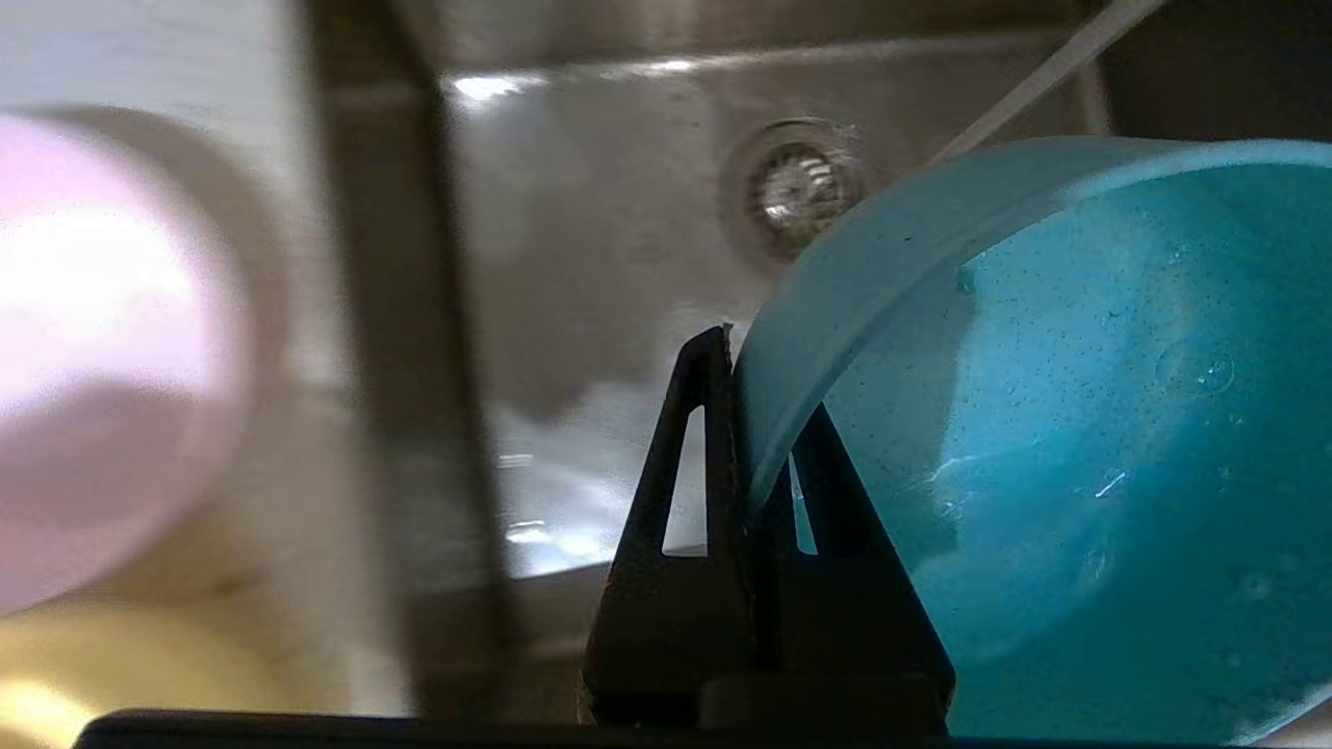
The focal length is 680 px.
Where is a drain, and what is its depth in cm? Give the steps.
Pixel: (793, 180)
Endpoints: (729, 235), (840, 137)
Apparent size = √((840 − 729)² + (235 − 137)²) = 148 px
True size ≈ 10.4 cm
Depth = focal length × true size ÷ apparent size = 680 × 10.4 ÷ 148 = 47.8 cm
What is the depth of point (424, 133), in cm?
38.1
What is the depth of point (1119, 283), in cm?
14.0
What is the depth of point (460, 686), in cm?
31.2
